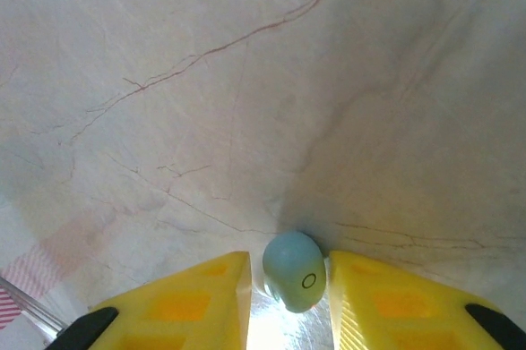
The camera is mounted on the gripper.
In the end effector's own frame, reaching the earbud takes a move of 2 millimetres right, 8 millimetres up and 7 millimetres back.
